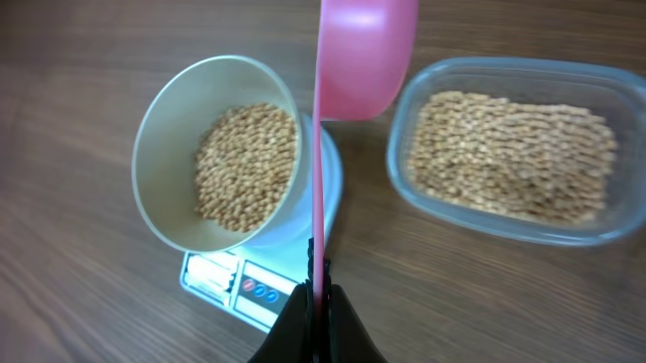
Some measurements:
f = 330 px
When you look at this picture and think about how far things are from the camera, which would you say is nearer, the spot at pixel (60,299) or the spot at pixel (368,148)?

spot at pixel (368,148)

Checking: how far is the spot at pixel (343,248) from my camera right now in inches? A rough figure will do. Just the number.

13

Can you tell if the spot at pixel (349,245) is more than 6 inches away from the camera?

Yep

